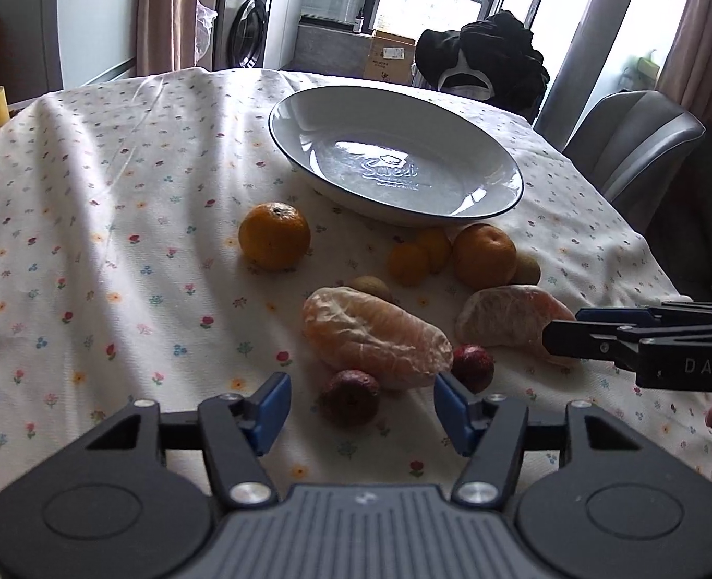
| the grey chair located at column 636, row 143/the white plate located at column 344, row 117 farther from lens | The grey chair |
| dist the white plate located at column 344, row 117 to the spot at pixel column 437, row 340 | 0.244 m |
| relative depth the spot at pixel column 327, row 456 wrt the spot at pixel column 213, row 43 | -1.143 m |
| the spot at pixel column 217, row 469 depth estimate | 0.066 m |
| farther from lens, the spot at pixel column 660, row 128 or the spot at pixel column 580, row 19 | The spot at pixel column 580, row 19 |
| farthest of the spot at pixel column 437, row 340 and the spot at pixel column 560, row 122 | The spot at pixel column 560, row 122 |
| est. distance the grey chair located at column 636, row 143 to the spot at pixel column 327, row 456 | 1.214 m |
